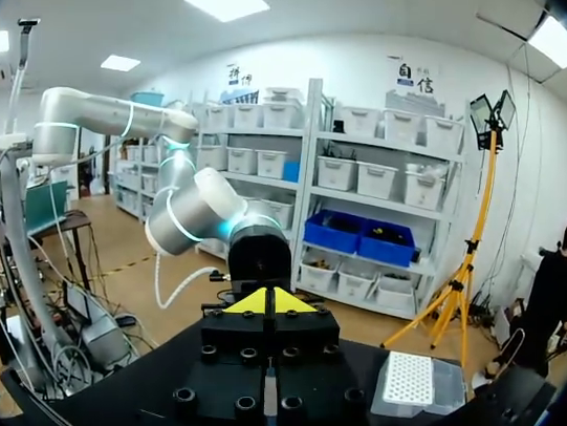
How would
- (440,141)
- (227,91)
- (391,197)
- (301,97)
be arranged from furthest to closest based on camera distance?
(227,91) → (301,97) → (391,197) → (440,141)

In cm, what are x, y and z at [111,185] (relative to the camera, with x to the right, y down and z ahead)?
(-397.9, -63.5, 397.7)

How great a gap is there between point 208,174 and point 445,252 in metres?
1.650

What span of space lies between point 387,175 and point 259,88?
1.744 meters

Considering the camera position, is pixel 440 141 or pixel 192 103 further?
pixel 192 103

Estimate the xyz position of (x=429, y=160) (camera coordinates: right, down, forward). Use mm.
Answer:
(1230, -435, 1529)

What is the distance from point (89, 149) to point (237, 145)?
481.9 centimetres

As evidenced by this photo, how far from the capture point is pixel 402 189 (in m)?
1.509

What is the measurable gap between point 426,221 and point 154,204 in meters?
2.098

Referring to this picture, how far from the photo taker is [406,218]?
1.850 metres

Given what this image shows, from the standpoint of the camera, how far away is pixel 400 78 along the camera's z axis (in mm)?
1581

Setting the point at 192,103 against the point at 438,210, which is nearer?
the point at 438,210

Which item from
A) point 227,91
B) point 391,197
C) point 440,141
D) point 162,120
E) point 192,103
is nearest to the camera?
point 162,120

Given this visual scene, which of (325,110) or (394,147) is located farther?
(325,110)

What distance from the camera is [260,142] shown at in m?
2.289

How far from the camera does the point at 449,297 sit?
3.859 feet

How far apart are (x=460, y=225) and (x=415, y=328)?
100.6 cm

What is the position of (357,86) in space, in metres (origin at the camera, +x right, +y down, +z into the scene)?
(0.729, -1.201, 1.789)

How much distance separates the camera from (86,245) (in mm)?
1899

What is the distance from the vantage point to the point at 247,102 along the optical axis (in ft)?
7.654

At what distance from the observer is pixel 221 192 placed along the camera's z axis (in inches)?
13.54

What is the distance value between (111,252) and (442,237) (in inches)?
133.90

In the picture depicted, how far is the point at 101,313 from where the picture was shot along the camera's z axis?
778 millimetres
